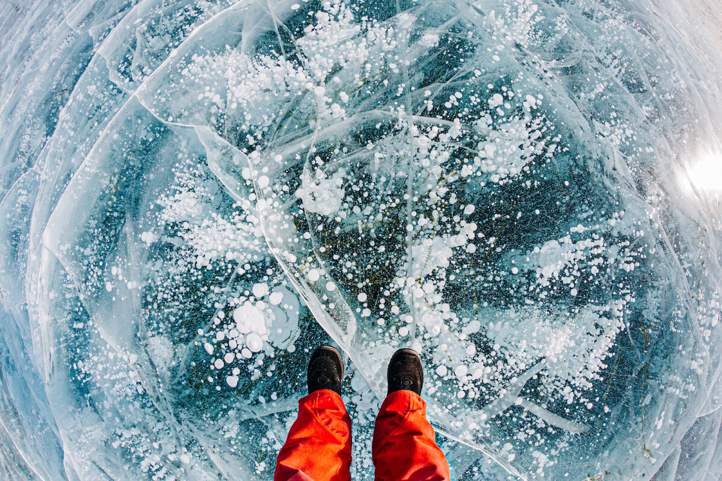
Query: Camera-to-black hiking boot at (405, 371) range? A rough figure will do. Say it as you would aloud.
Result: One hundred twenty-three centimetres
Query: Could you tell me how far apart the black hiking boot at (405, 371) and the spot at pixel (691, 75) really are? A rough figure will do. Say it as you would aloud.
Result: One hundred sixty-nine centimetres
Query: Does the spot at pixel (654, 347) lie farther from the camera than the spot at pixel (691, 75)? Answer yes or no.
Result: No
Query: Please report the distance between the lens and the spot at pixel (192, 106). A rough figure will do. Say it as you would aloud.
Result: One hundred forty-two centimetres
Query: If I'm looking through this camera, how far away is the spot at pixel (565, 104)? A rough figure will do. Say it as you would aloud.
Result: One hundred forty-two centimetres
Query: Any idea how far the spot at pixel (565, 104) is from the spot at pixel (192, 106)? A rough figure will do. Say it as you would aloud.
Result: One hundred thirty-nine centimetres
